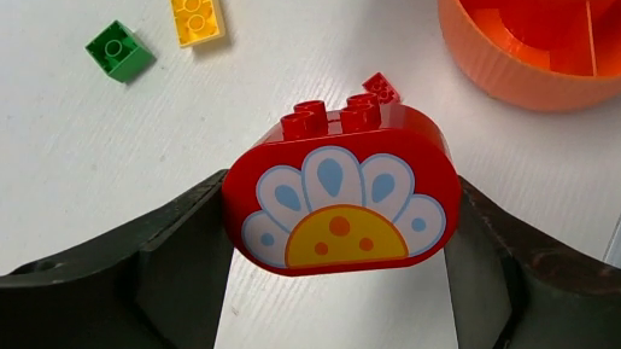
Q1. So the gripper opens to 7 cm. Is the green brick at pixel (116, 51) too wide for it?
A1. Nope

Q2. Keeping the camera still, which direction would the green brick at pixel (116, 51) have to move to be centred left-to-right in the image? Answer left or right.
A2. right

